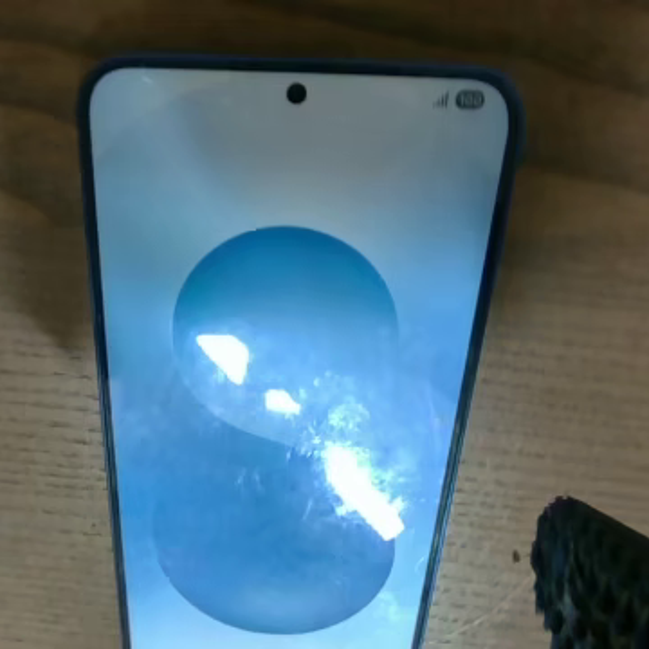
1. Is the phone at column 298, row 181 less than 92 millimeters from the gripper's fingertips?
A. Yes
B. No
A.
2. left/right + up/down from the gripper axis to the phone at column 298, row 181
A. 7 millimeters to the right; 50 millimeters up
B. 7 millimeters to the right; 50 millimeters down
A.
